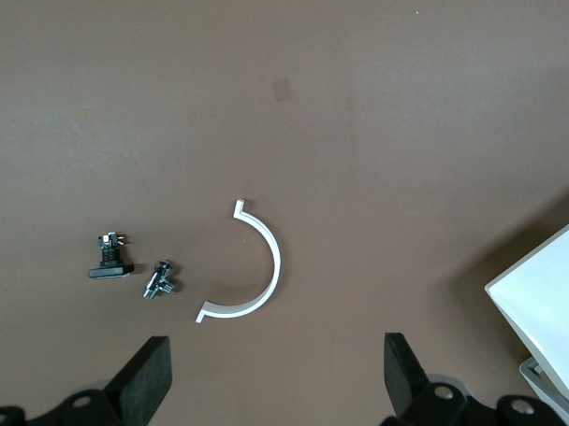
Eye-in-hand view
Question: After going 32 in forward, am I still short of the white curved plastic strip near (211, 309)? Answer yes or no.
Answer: no

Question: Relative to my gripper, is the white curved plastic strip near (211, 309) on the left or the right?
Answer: left

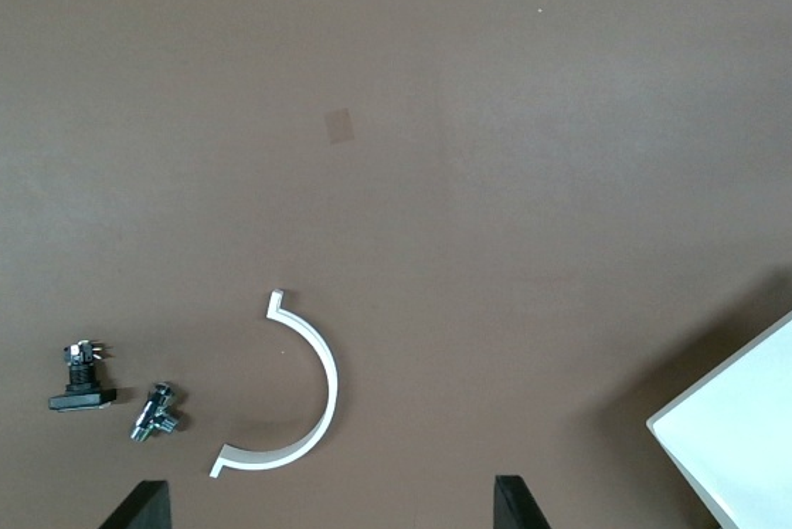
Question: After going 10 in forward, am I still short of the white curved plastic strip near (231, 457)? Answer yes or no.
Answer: yes

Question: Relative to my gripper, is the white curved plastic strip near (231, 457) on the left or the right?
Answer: left

